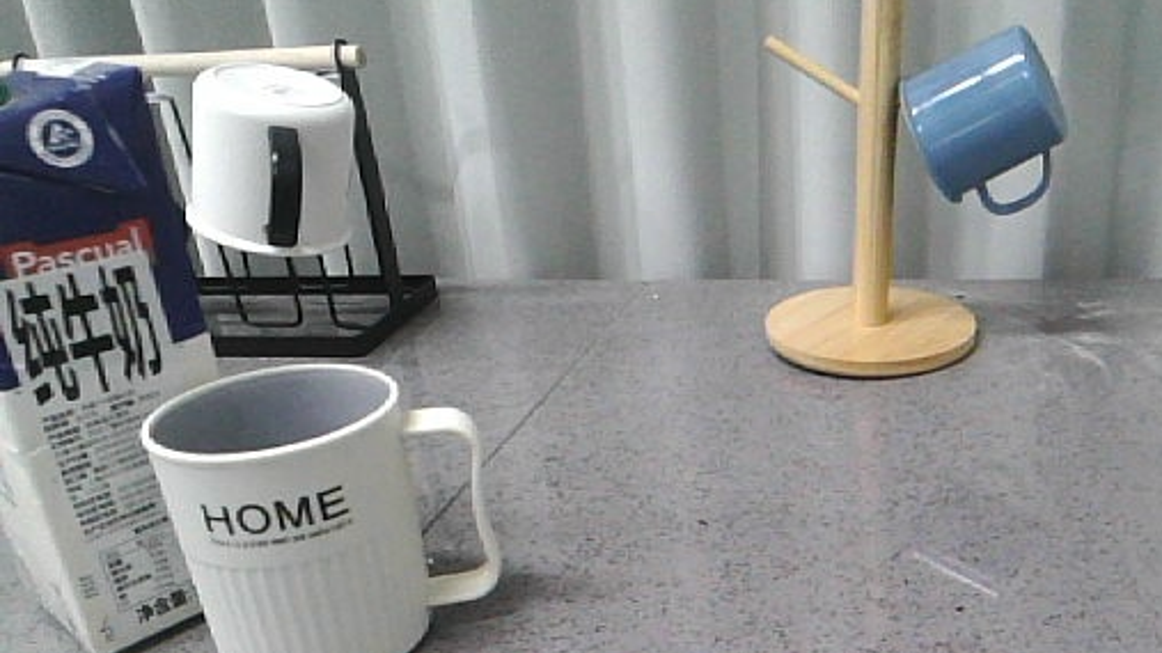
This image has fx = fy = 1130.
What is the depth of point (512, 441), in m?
0.588
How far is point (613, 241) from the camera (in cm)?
84.3
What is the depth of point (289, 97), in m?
0.625
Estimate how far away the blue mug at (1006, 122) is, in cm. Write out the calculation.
True size ≈ 7.4 cm
Edge pixels: (925, 159), (1059, 99)
Size in pixels = √((1059 - 925)² + (159 - 99)²) = 147 px
Depth = focal length × true size / size in pixels = 1130 × 7.4 / 147 = 56.9 cm
